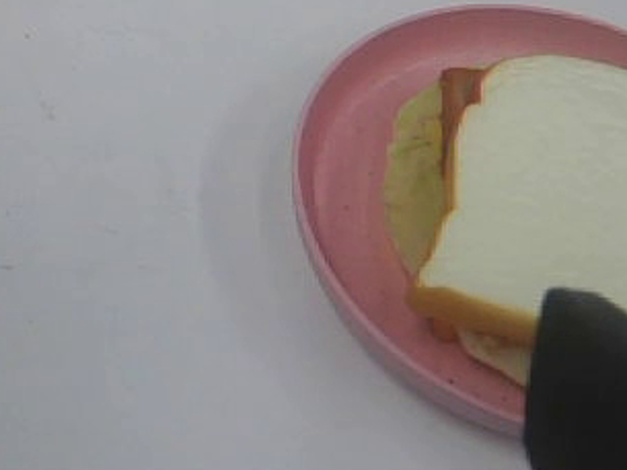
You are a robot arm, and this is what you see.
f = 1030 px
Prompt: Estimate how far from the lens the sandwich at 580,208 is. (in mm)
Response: ~394 mm

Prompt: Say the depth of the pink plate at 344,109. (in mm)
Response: ~454 mm

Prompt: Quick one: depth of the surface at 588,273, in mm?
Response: ~380 mm

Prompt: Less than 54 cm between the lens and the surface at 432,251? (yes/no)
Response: Yes

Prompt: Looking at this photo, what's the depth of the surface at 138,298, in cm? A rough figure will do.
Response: ~41 cm

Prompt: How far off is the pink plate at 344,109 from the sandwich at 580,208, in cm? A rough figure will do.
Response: ~11 cm

